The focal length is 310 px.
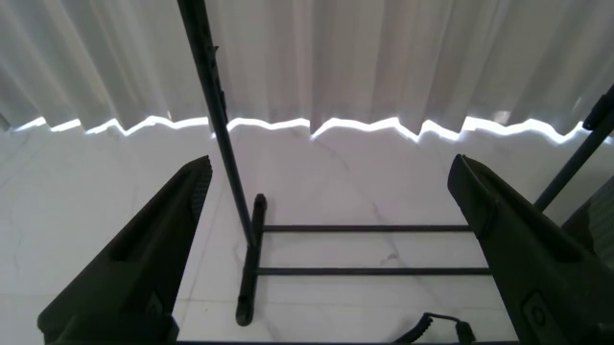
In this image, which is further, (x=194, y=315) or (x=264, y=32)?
(x=264, y=32)

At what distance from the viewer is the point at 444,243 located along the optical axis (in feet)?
3.029

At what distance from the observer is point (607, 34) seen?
1030 millimetres

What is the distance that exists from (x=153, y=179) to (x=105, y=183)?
17.7 centimetres

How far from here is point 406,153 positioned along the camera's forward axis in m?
1.219

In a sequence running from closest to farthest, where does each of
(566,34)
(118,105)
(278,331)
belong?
(278,331), (566,34), (118,105)

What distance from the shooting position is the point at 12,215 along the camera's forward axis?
1023 millimetres

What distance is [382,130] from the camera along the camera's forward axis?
132.2 cm

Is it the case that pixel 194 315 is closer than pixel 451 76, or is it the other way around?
pixel 194 315

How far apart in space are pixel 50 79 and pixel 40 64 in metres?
0.057

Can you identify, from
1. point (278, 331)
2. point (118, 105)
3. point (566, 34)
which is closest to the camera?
point (278, 331)

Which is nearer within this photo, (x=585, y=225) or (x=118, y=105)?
(x=585, y=225)

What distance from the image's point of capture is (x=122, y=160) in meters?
1.208

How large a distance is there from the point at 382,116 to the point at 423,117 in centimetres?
16.9

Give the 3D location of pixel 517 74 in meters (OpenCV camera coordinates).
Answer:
(0.789, -0.372, 1.146)

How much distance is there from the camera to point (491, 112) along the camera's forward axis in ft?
4.196

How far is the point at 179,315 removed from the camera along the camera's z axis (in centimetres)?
77.6

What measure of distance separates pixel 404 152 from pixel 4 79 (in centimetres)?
160.9

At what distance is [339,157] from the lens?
3.955ft

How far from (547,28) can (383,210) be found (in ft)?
2.705

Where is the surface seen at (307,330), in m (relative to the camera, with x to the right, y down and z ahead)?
(0.004, 0.383, 0.756)

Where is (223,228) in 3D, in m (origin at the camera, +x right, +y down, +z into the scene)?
(-0.260, 0.172, 0.977)

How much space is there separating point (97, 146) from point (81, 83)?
25.2 cm
